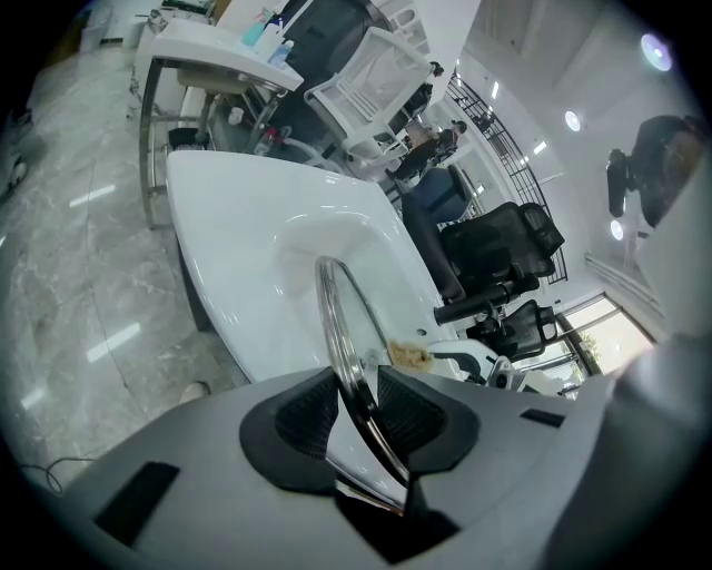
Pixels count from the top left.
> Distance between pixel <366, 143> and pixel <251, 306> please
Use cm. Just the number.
94.0
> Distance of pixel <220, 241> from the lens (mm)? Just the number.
99
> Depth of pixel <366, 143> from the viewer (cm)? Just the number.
70.4
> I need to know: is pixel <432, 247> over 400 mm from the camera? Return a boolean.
True
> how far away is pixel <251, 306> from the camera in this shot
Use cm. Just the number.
10.4
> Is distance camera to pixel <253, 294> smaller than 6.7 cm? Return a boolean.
False
